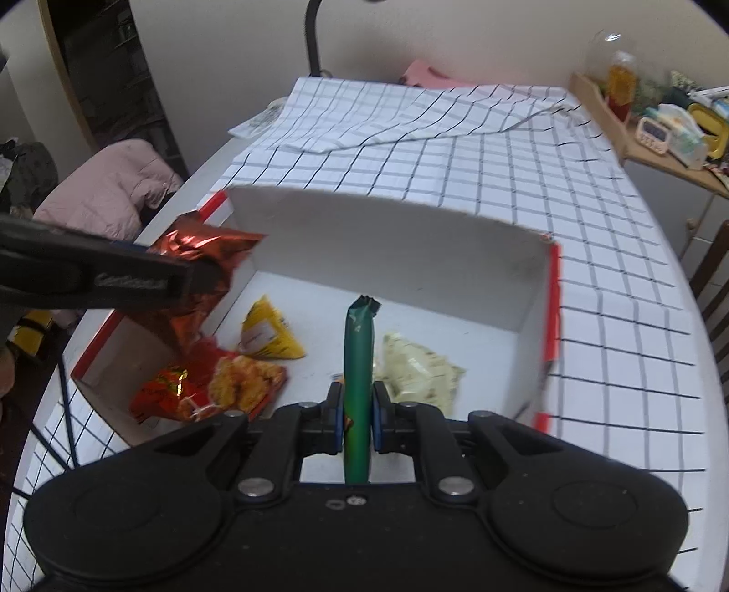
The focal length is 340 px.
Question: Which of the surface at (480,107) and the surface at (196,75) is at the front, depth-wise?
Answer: the surface at (480,107)

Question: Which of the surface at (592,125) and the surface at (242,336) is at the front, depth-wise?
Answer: the surface at (242,336)

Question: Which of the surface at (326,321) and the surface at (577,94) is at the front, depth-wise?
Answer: the surface at (326,321)

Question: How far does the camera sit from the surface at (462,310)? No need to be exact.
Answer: 0.28 meters

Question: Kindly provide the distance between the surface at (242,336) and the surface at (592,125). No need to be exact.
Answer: 0.71 meters

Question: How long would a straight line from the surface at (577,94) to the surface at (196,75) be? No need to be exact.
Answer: 1.07 meters

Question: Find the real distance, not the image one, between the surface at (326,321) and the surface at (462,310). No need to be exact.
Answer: 0.12 meters

